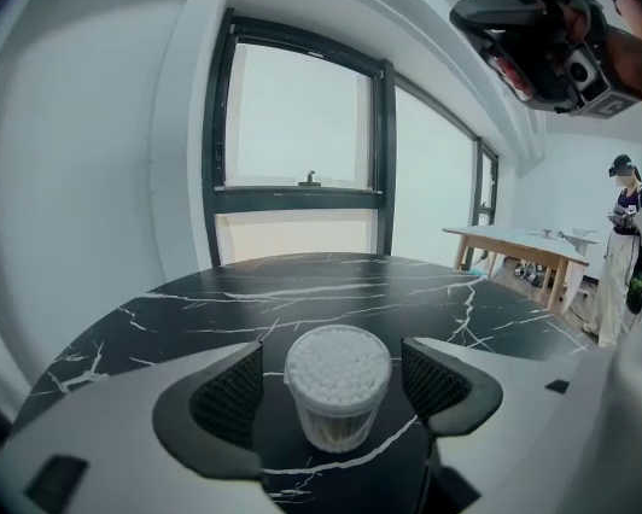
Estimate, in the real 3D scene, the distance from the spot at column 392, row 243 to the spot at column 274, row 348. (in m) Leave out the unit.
1.099
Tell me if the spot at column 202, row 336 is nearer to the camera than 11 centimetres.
no
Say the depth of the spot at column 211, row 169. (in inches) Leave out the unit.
22.2
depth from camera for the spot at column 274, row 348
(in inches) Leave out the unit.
7.4
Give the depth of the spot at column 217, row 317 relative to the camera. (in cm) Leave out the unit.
23.8
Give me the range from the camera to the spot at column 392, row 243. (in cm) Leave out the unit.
113.7
